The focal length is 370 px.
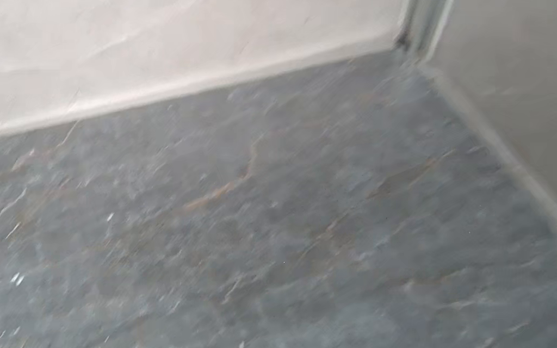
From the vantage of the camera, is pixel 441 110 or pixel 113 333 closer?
pixel 113 333

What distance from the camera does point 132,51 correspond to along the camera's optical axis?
439 mm

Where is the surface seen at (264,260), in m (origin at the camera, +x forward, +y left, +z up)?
(0.344, 0.016, -0.073)

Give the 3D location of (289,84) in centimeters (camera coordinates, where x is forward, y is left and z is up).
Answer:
(48.1, -0.9, 10.4)

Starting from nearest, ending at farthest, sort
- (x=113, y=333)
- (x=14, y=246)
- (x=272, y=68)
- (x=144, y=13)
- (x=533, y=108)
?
(x=113, y=333) < (x=14, y=246) < (x=144, y=13) < (x=533, y=108) < (x=272, y=68)

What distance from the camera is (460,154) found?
42.1 centimetres

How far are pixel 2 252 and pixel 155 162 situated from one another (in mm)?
190

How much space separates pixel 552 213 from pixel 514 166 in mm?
46

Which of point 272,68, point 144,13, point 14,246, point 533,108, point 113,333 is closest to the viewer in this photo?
point 113,333

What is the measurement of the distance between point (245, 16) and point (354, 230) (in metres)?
0.268

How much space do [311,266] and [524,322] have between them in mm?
142

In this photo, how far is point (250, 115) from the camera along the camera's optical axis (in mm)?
448

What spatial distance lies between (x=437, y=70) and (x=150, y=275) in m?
0.386

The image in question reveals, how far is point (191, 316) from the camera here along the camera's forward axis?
31.0 centimetres

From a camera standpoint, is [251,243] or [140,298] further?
[251,243]

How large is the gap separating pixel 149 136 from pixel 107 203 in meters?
0.099

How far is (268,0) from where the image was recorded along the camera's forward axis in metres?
0.454

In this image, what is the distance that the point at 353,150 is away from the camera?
420mm

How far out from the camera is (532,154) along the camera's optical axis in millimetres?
429

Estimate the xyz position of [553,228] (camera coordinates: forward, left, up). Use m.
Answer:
(0.378, -0.206, -0.039)

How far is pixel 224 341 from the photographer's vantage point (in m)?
0.302

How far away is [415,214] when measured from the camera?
1.246 feet
